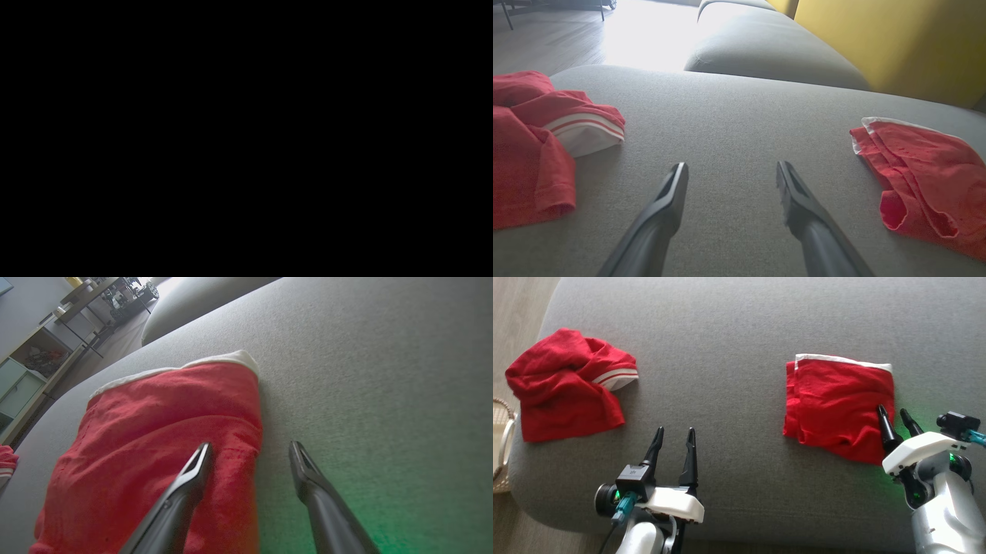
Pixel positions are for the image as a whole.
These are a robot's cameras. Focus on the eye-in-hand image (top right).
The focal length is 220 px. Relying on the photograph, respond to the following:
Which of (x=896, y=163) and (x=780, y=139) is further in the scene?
(x=780, y=139)

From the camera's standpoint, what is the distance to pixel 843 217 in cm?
20.6

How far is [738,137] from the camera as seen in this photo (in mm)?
273

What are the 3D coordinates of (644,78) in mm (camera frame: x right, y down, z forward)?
(-164, -104, 387)

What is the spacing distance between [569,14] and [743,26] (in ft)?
7.156

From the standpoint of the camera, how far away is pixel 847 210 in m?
0.213

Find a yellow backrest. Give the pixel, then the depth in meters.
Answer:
(900, 29), 0.665 meters

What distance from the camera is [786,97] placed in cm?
38.7

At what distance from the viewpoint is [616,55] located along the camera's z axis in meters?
1.440

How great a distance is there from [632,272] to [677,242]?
11.6cm

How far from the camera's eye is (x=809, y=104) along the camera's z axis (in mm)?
376

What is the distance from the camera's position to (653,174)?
21.1 centimetres

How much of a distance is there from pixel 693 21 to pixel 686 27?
13.09 inches

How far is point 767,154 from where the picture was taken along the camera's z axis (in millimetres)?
255

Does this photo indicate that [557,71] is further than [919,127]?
Yes

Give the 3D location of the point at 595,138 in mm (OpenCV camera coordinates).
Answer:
(-140, 0, 212)

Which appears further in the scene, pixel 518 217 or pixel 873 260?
pixel 873 260

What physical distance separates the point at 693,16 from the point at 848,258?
3170mm
